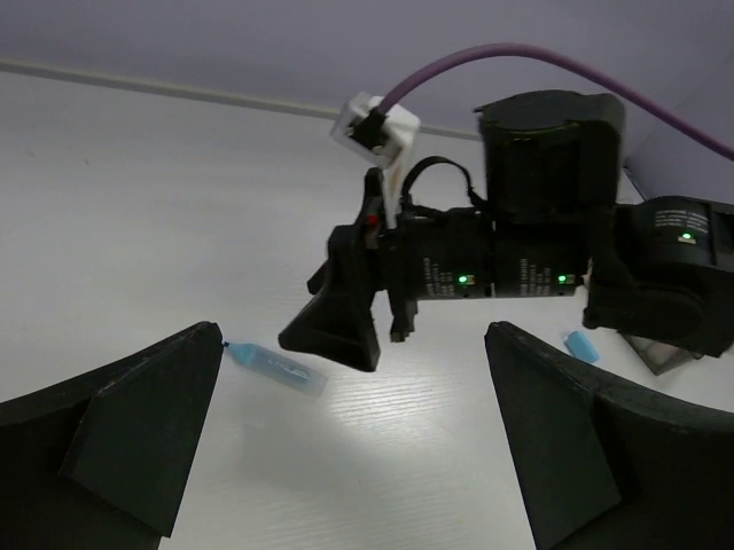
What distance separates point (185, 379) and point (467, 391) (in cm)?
40.0

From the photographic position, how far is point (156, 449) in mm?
106

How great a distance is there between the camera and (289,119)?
62.8 cm

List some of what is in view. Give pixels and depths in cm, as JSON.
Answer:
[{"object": "small blue eraser", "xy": [582, 345], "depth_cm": 55.4}, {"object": "highlighter", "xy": [274, 367], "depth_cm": 41.5}]

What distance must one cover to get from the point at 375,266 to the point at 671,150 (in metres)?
0.856

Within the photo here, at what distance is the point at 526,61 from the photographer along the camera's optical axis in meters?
0.688

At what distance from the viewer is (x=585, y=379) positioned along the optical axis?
9.2 centimetres

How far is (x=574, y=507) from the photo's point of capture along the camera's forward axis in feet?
0.291

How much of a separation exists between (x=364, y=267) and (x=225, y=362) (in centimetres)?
21.3

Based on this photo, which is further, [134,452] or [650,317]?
[650,317]

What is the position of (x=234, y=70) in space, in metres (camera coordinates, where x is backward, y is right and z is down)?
(-0.601, -0.183, -0.285)

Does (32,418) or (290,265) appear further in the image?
(290,265)

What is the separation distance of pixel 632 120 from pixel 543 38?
323 mm

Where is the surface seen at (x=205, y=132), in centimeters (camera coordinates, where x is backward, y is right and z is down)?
(-56.2, -20.7, -18.8)

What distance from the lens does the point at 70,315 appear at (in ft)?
1.268

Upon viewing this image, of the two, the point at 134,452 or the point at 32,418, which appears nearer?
the point at 32,418

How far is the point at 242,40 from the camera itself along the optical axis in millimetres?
572

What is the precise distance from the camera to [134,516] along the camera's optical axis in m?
0.096
